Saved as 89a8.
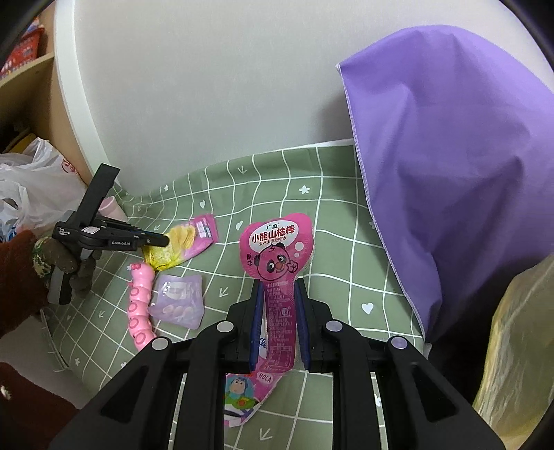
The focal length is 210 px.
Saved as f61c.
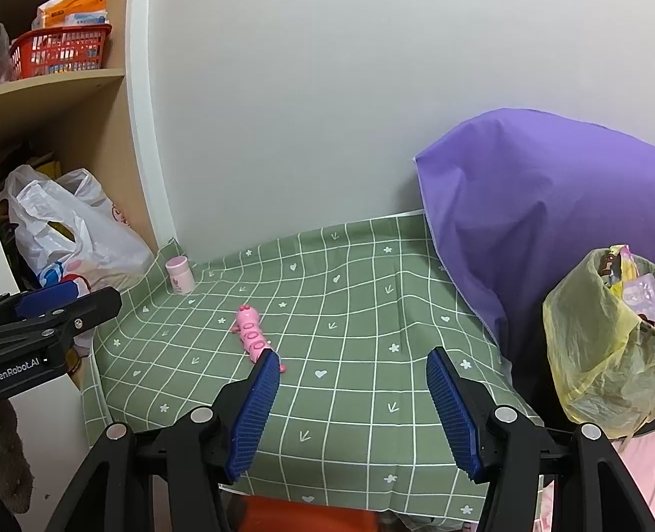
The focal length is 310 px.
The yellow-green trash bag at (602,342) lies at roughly 0.205 m from the camera.
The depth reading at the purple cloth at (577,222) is 0.332 m.
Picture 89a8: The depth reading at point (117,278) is 0.272 m.
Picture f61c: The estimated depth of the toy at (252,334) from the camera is 0.404 m.
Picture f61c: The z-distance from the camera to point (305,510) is 0.551 m.
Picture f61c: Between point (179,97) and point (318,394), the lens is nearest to point (318,394).
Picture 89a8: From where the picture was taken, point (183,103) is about 0.262 m away.
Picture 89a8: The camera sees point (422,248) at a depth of 0.213 m.
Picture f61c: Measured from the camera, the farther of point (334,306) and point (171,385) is point (334,306).
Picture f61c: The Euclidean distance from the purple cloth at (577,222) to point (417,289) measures 0.266 m.
